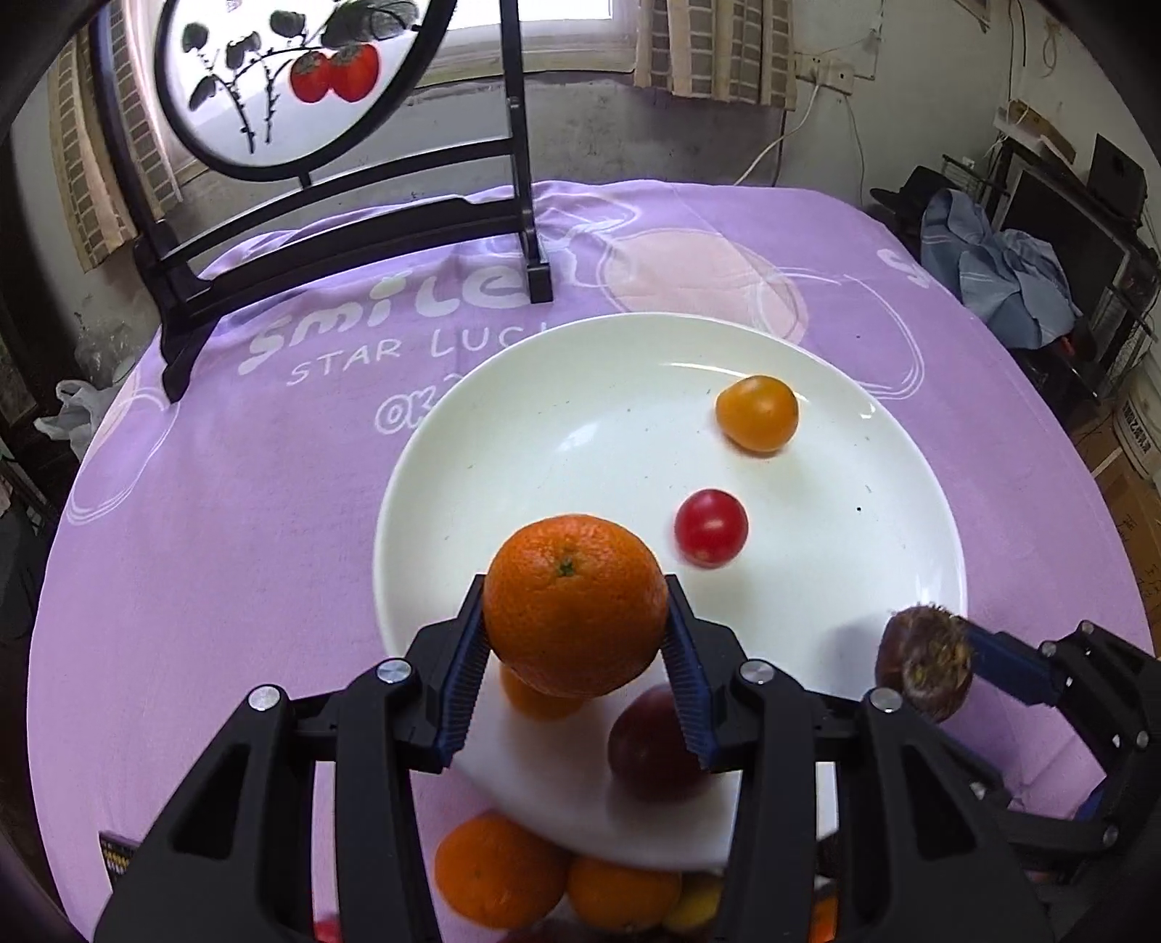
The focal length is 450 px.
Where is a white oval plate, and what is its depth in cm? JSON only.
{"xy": [590, 417], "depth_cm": 22.5}
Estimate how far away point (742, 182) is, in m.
0.834
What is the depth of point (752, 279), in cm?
29.9
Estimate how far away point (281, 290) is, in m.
0.306
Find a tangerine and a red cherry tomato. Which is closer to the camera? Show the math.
Tangerine: pixel (574, 590), depth ≈ 9.0 cm
Red cherry tomato: pixel (711, 525), depth ≈ 16.4 cm
Comparison: 9.0 < 16.4
Closer: tangerine
